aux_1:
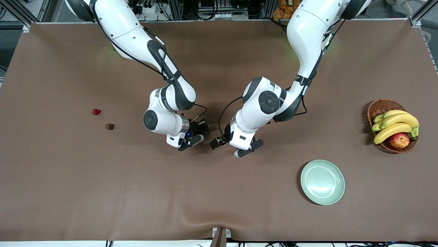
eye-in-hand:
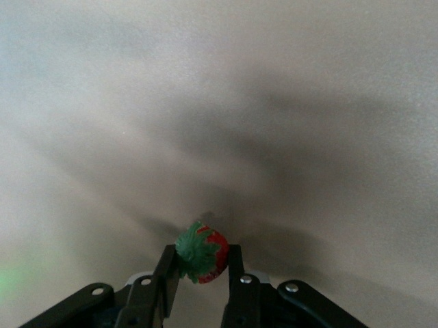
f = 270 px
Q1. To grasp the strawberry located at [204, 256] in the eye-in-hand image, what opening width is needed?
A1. 3.3 cm

